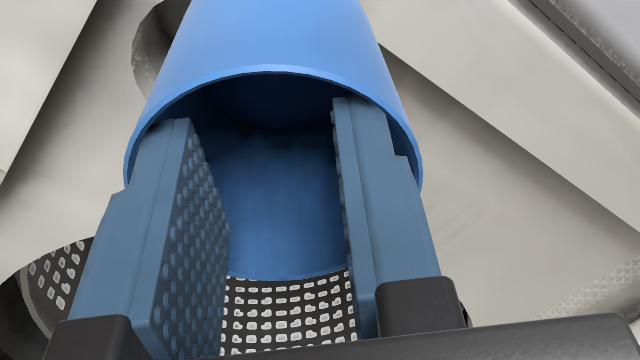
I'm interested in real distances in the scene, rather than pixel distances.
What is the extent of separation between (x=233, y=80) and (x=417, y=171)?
0.255 feet

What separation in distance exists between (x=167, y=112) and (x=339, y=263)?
0.204 ft

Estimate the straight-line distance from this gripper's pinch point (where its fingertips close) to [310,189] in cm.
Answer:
3.8

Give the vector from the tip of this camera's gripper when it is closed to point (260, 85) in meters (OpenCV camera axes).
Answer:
(-0.009, -0.028, 0.045)

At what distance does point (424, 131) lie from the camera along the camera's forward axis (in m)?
0.28

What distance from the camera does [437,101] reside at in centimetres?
26.4

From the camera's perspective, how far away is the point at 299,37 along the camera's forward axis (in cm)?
11.3

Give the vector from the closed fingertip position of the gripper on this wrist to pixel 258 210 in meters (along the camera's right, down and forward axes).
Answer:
(-0.008, 0.012, 0.031)

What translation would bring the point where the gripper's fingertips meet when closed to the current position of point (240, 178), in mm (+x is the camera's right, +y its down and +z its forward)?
(-14, 2, 37)

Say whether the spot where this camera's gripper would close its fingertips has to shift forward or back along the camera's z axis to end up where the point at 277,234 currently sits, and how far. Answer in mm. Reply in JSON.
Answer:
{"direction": "forward", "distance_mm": 26}

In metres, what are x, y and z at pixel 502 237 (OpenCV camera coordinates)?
(0.114, 0.036, 0.338)

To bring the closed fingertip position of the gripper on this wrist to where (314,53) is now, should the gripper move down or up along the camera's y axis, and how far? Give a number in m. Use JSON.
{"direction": "up", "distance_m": 0.023}

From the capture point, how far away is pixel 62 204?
297 millimetres

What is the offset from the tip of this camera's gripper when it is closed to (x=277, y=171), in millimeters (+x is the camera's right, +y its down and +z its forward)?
(-3, 0, 43)

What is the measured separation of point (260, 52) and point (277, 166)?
0.07m

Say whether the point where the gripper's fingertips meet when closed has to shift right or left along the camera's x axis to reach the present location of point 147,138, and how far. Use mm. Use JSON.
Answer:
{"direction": "left", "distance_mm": 26}

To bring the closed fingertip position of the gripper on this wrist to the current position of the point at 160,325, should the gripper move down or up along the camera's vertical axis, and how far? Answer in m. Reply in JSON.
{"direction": "down", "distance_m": 0.025}

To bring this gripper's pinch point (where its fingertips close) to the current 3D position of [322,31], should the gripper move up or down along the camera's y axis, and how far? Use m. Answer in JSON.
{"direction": "up", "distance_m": 0.030}

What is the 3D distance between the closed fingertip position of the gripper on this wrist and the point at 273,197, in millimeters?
37

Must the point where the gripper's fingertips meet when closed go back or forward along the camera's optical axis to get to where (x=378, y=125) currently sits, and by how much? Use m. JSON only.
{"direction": "back", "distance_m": 0.023}
